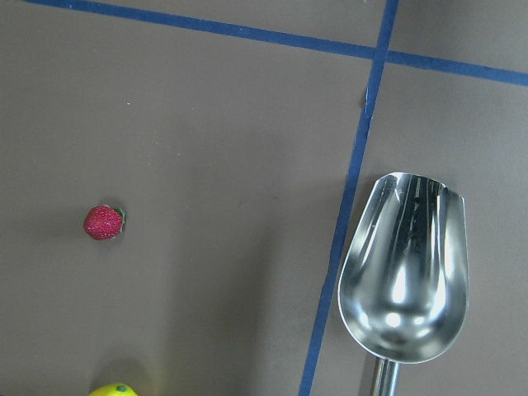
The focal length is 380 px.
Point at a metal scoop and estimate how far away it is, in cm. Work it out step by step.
Position in the image: (404, 281)
Edge pixels: (403, 172), (403, 363)
Size in the image = 363 - 172 = 191 px
Actual size ~ 15.0 cm
Distance = focal length * actual size / size in the image = 380 * 15.0 / 191 = 29.8 cm
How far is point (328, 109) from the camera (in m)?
0.330
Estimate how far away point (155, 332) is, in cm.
35.8
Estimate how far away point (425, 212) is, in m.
0.312
